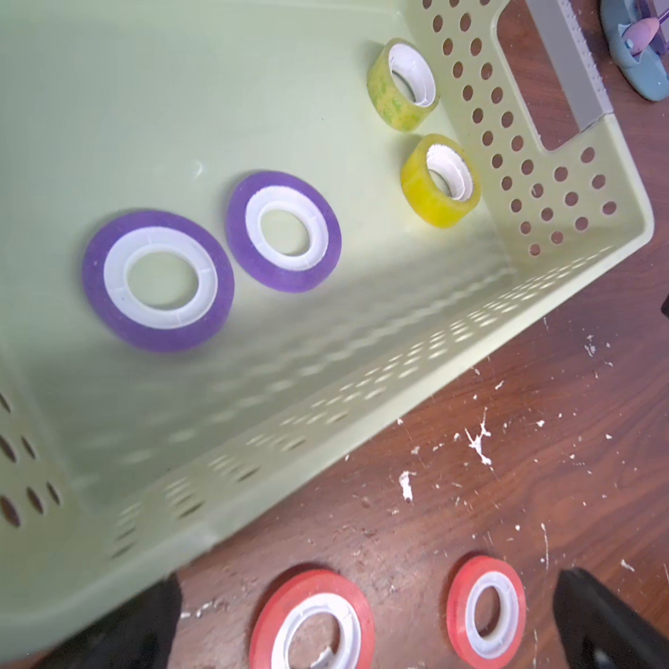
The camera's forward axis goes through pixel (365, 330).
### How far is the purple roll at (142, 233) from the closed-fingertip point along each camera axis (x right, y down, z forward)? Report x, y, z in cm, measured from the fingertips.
-9.1, -9.8, 5.6

